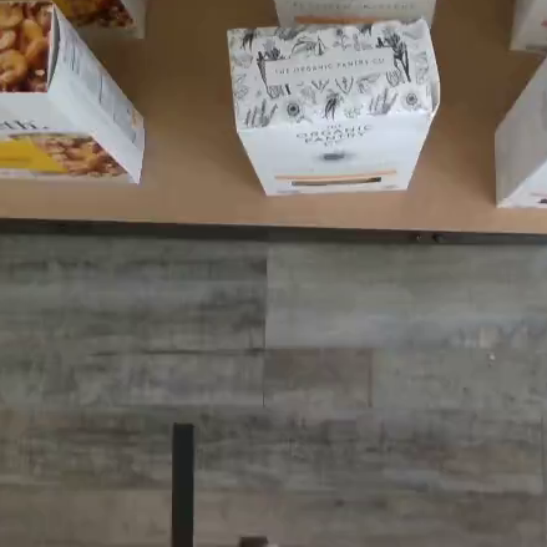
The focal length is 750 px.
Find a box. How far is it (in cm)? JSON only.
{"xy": [337, 101], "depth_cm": 44.8}
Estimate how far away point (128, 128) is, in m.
0.588
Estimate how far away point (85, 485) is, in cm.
66.8
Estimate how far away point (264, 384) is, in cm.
67.7
